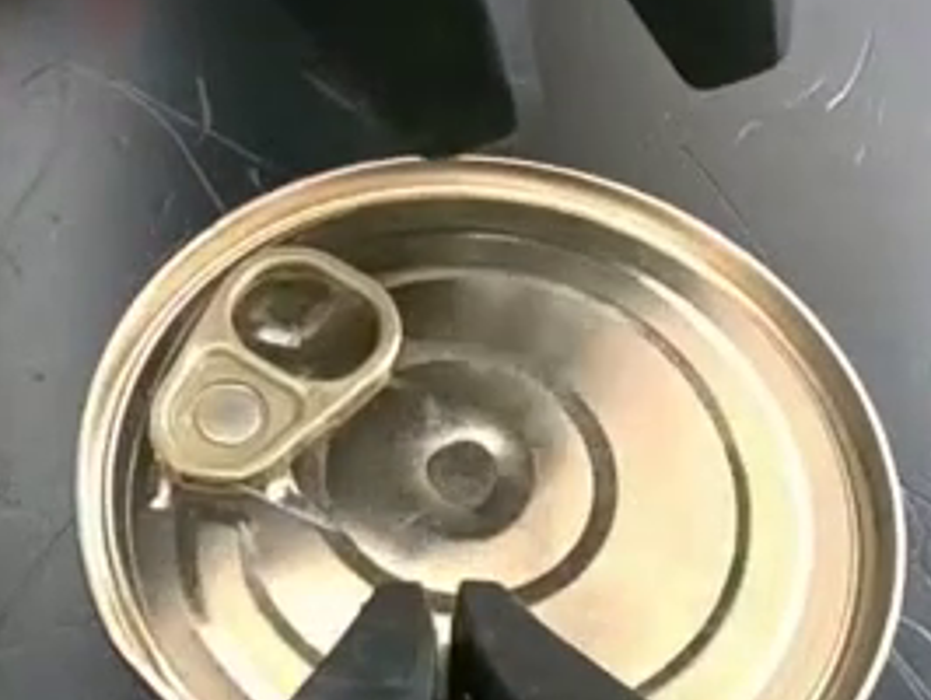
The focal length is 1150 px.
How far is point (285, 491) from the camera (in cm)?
11.9
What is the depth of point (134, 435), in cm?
12.2
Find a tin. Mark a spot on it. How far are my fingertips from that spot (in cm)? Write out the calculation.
Where the fingertips would meet: pixel (466, 655), depth ≈ 10.9 cm
Tin: pixel (463, 376), depth ≈ 12.7 cm
Forward = object depth - fingertip depth = 12.7 - 10.9 = 1.8 cm
Right of the fingertips ≈ 0.1 cm
Down from the fingertips ≈ -2.8 cm
Distance = √(forward² + right² + down²) = √(1.8² + 0.1² + (-2.8)²) = 3.3 cm
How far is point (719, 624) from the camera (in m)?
0.113
